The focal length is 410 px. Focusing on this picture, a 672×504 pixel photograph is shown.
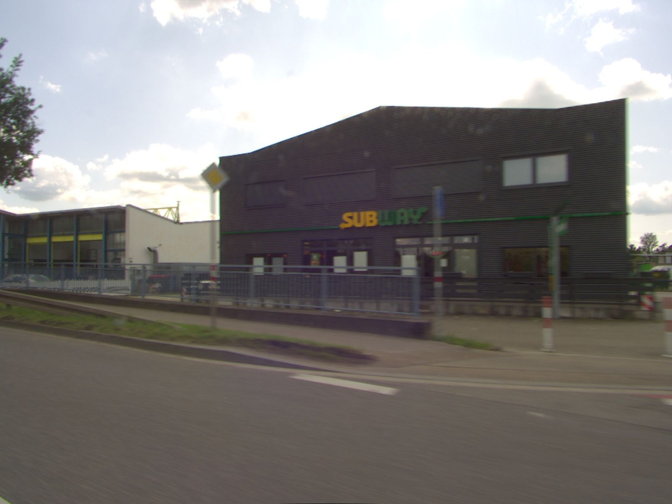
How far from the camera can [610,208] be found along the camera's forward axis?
15136 millimetres

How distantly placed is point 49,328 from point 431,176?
1441cm

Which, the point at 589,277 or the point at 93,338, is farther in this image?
the point at 589,277

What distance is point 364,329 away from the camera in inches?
343

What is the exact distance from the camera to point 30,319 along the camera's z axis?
8889 mm

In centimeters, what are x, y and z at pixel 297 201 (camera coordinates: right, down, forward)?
(-189, -237, 2009)

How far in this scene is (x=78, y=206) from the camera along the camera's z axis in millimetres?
31252

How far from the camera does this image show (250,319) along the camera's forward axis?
33.8 feet

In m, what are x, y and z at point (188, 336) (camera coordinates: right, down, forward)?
(-2.50, 1.38, 6.90)

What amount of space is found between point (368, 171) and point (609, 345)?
1212cm

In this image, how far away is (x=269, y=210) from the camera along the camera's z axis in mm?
20711

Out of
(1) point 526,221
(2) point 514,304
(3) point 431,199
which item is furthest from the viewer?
(3) point 431,199

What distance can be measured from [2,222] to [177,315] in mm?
34543

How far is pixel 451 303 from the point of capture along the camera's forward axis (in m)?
14.9

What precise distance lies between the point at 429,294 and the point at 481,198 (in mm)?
4927

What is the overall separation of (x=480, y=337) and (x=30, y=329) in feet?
32.9

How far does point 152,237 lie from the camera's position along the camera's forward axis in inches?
1258

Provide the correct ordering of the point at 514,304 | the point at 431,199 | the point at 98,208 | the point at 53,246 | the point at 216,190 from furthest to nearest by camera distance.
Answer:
the point at 53,246 → the point at 98,208 → the point at 431,199 → the point at 514,304 → the point at 216,190

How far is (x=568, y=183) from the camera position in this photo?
15.7 metres

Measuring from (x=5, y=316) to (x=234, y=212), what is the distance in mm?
12823

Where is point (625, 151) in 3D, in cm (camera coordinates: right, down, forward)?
(1037, -346, 1508)

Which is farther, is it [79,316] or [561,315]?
[561,315]

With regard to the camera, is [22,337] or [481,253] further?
[481,253]
